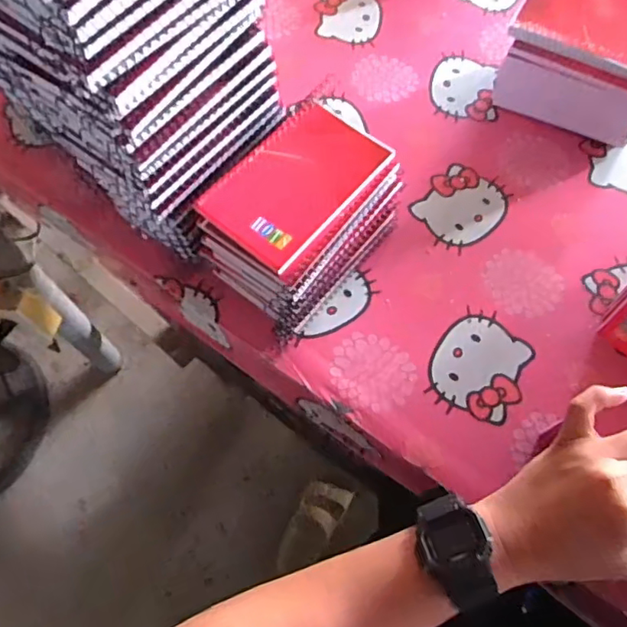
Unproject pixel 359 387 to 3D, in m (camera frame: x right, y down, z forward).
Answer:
(0.037, 0.057, 0.436)

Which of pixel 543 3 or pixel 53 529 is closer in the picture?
pixel 543 3

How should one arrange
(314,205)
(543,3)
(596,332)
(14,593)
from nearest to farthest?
1. (314,205)
2. (596,332)
3. (543,3)
4. (14,593)

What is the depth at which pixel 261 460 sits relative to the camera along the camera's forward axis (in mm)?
1254

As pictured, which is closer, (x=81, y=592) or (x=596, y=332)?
(x=596, y=332)

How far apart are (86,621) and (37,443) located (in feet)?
1.275

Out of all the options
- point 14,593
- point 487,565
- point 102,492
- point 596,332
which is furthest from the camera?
point 102,492

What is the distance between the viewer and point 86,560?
1145mm

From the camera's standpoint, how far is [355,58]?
57.8 centimetres

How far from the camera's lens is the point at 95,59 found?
0.997ft

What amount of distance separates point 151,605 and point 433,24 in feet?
3.593

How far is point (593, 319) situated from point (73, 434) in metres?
1.159

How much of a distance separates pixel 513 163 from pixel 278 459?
2.961ft

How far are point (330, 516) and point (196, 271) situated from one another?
0.773 m

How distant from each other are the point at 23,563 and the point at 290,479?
0.528m

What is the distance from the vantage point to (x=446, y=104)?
0.549 metres

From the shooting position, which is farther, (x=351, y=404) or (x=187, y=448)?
(x=187, y=448)

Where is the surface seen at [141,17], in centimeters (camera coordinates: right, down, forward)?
(-9.2, -15.9, 31.1)

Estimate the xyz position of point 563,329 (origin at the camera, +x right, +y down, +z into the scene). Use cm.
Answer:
(20.4, 1.3, 44.3)

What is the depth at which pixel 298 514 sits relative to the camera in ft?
3.785

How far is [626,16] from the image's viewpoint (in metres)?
0.483

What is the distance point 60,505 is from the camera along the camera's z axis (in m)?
1.210

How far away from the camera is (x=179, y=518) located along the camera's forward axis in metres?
1.213
